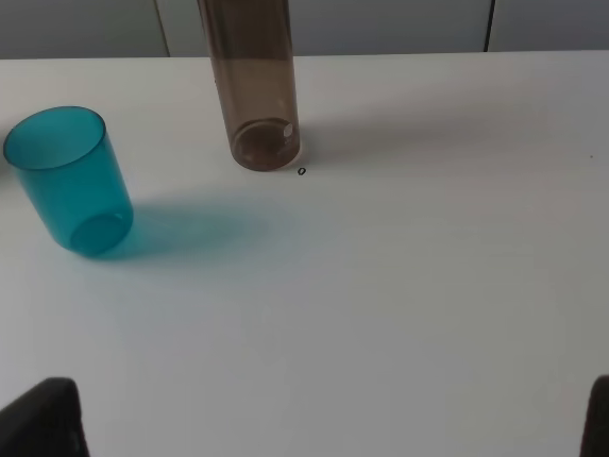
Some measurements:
| the point at [40, 192]-to-point at [200, 141] depth gap | 12.0 centimetres |
| the point at [362, 383]-to-point at [432, 11] depth gap | 27.5 centimetres |
| distance the point at [40, 192] to the point at [200, 141] | 14.6 centimetres |
| 3D distance between the point at [432, 11] and the point at [370, 210] | 28.4 centimetres |
